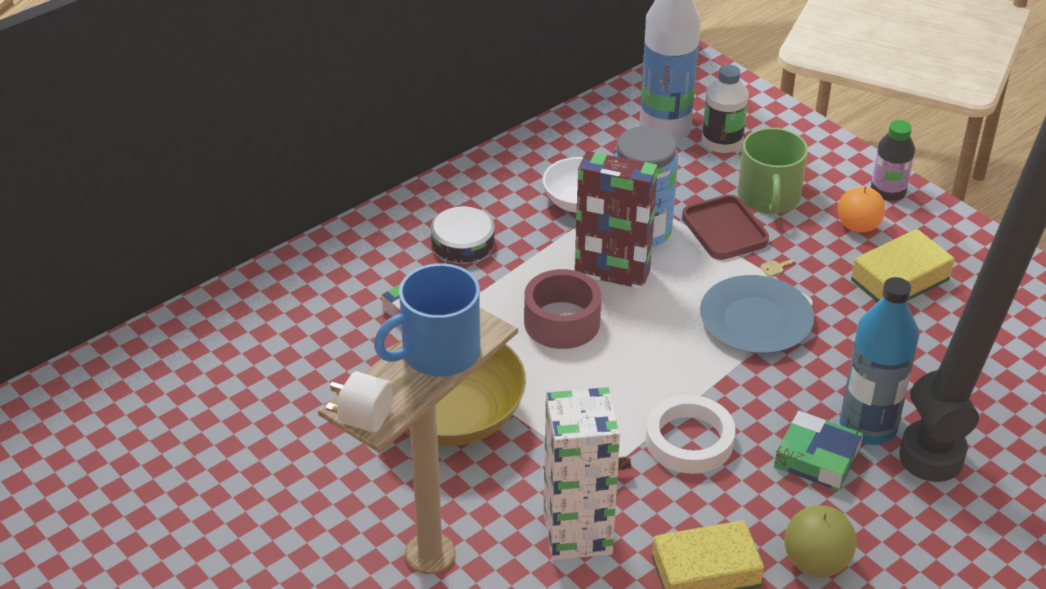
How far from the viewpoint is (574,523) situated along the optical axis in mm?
1823

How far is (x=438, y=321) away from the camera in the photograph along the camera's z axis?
1608 mm

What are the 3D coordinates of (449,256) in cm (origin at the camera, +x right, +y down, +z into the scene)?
(-9.8, -5.0, 222.0)

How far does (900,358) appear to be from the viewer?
74.66 inches

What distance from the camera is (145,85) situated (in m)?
2.04

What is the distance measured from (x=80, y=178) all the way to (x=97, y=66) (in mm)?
151

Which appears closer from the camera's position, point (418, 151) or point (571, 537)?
point (571, 537)

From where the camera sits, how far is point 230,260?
2.30m

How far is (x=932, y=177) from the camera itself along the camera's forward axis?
3.81 m

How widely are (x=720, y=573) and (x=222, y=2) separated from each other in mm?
911

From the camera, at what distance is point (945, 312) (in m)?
2.16

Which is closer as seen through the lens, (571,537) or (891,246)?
(571,537)

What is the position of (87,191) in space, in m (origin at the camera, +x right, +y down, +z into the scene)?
(-0.538, -0.128, 2.065)

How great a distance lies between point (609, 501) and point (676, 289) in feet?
1.52

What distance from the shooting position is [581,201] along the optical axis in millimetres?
2125

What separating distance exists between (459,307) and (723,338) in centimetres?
52.1

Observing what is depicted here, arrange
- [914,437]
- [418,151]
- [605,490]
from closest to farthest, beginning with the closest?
[605,490] → [914,437] → [418,151]
